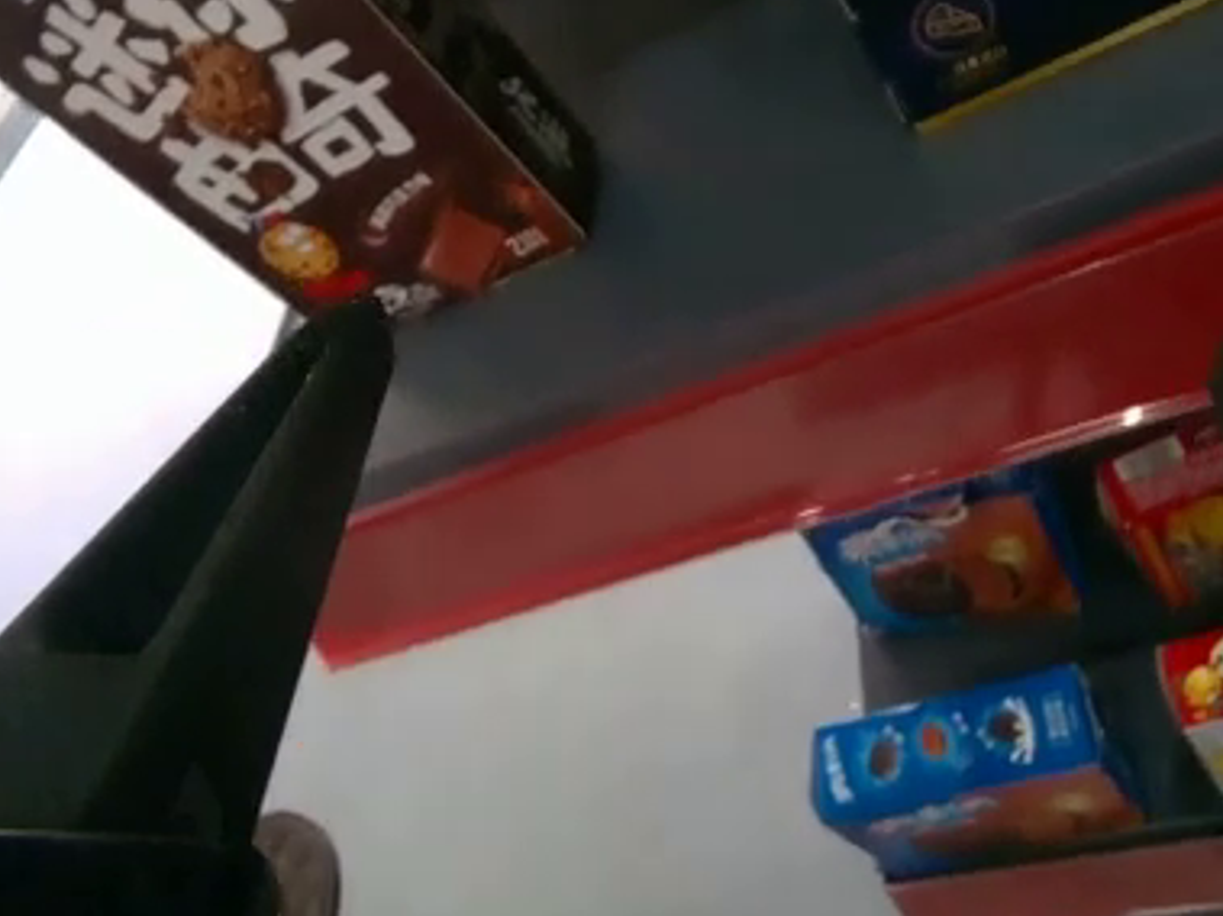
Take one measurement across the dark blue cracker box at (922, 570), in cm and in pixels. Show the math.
Physical span ≈ 12.6 cm
Edge pixels: (845, 590), (1064, 535)
Span in the image = √((1064 - 845)² + (590 - 535)²) = 226 px
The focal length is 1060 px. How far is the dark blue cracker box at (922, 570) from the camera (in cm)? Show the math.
Distance = focal length × physical span / span in the image = 1060 × 12.6 / 226 = 59.1 cm
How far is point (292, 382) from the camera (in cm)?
11.0
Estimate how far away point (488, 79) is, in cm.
25.9
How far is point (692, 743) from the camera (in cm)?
119.4
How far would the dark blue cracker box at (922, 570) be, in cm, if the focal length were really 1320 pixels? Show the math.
Distance = focal length × physical span / span in the image = 1320 × 12.6 / 226 = 73.6 cm
